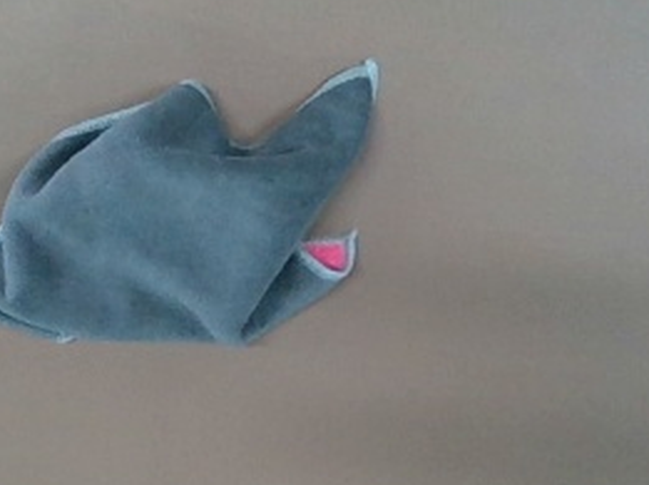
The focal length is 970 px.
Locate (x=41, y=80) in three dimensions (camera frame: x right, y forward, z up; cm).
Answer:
(-15.8, 52.5, 9.0)

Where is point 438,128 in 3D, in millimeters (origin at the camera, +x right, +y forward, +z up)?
(62, 553, 64)

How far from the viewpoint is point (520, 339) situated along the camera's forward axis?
0.581m

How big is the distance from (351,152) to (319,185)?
2.6 centimetres

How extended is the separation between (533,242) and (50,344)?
287 mm

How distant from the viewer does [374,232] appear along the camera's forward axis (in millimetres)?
562

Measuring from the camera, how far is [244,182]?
0.520 meters

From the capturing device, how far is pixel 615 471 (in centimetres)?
60.4

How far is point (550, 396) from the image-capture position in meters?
0.590

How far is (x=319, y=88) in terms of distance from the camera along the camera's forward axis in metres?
0.541

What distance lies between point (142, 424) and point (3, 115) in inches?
7.81

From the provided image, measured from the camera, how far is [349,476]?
58.8 cm

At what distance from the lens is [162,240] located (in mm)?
529

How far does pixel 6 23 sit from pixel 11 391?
0.214 metres

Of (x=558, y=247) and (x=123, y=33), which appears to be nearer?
(x=123, y=33)

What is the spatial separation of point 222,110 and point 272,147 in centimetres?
3.5

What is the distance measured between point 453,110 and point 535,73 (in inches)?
1.92

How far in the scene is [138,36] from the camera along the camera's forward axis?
20.72 inches

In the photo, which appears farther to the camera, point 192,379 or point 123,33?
point 192,379

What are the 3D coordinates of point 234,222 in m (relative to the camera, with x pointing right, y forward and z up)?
(-0.050, 0.527, 0.011)

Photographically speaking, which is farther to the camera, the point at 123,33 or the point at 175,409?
the point at 175,409
